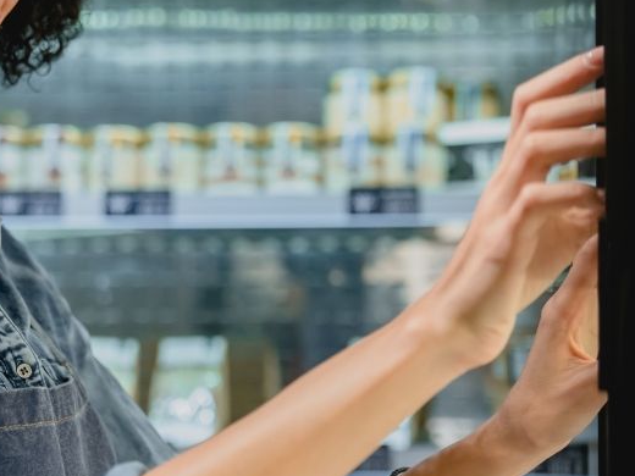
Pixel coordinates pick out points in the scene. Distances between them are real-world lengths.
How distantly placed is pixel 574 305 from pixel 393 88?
1.29 m

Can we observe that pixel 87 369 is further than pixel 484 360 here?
Yes

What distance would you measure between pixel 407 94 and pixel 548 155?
4.51 ft

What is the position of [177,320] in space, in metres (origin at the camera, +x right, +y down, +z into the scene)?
(-0.28, 0.17, 2.50)

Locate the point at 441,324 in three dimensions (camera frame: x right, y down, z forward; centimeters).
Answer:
(9, 7, 94)

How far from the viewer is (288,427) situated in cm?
91

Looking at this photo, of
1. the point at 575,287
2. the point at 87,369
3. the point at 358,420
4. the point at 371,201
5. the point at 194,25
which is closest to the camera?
the point at 358,420

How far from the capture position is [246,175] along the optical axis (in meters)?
2.30

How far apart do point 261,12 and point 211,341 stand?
26.5 inches

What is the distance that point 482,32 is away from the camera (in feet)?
7.95

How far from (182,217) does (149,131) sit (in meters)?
0.29

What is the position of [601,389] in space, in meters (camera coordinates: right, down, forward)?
(0.25, 0.13, 1.09)

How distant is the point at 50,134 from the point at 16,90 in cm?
18

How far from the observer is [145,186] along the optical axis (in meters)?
2.32

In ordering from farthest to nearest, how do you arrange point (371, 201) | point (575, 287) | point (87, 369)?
1. point (371, 201)
2. point (87, 369)
3. point (575, 287)

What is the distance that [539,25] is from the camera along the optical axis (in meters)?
2.40

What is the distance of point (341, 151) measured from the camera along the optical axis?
2.31m

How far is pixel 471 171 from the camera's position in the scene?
7.63 ft

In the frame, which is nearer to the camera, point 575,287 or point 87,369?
point 575,287

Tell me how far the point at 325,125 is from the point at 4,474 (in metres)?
1.42

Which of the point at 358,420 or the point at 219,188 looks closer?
the point at 358,420

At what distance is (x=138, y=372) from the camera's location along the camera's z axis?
2.43 m

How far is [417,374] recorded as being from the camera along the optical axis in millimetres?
941
